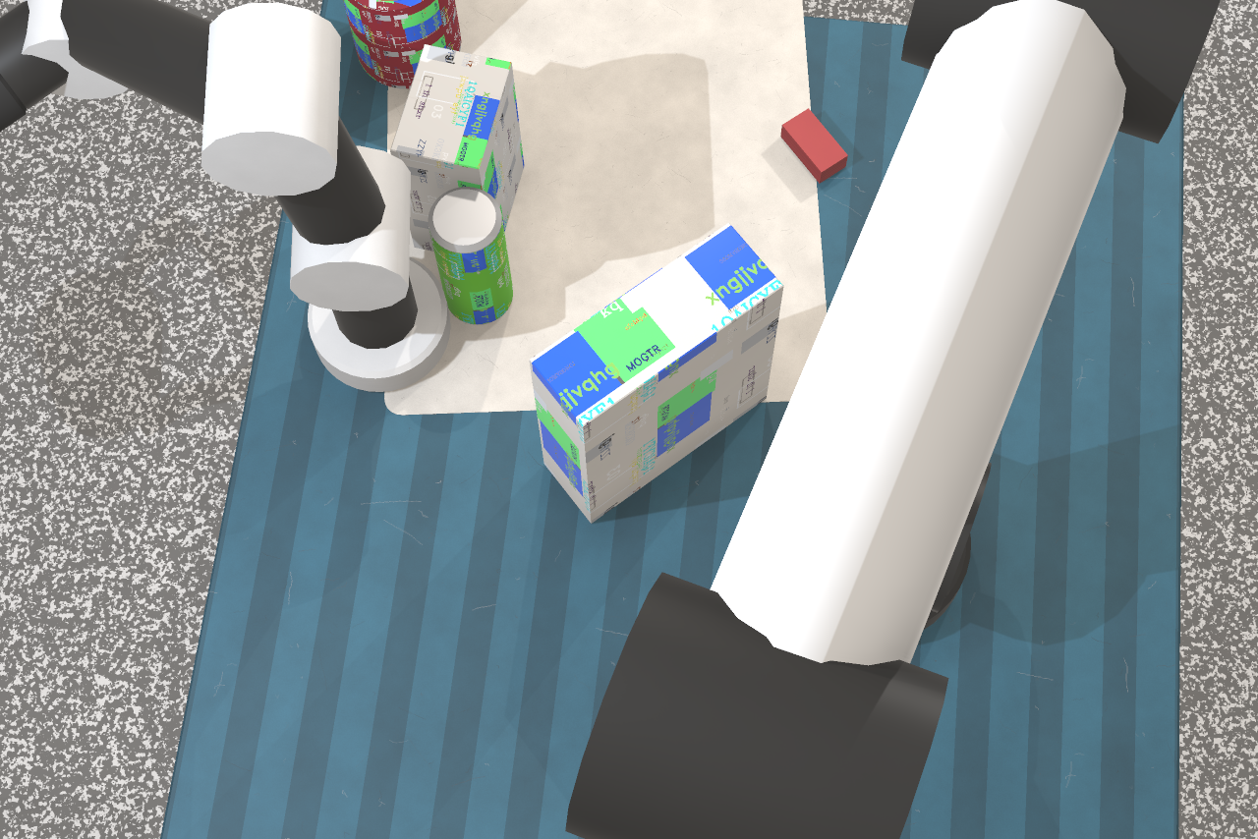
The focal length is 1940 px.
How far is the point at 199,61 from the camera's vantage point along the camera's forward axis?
1.19 m

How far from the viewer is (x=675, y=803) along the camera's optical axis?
715mm

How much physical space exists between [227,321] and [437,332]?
40.69 inches

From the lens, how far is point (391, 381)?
1461 mm

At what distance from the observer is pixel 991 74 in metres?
0.80

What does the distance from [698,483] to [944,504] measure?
0.70m

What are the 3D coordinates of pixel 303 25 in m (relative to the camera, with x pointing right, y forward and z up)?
(-0.194, 1.158, 0.235)

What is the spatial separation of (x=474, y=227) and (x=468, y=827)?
424 millimetres

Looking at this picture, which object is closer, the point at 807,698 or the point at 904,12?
the point at 807,698

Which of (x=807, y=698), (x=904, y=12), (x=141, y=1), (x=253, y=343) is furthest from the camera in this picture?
(x=904, y=12)

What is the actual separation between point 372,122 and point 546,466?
33.0cm

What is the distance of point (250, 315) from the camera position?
243.2 cm

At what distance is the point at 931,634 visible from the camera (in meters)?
1.41

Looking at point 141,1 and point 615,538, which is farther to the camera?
point 615,538

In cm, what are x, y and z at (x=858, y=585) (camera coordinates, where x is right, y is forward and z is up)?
(8.7, 73.9, -6.3)

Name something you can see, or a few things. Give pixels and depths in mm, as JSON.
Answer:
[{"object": "can", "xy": [471, 254], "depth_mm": 1383}]

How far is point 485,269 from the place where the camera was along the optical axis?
141.1 cm

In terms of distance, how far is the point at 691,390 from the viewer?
134.0cm
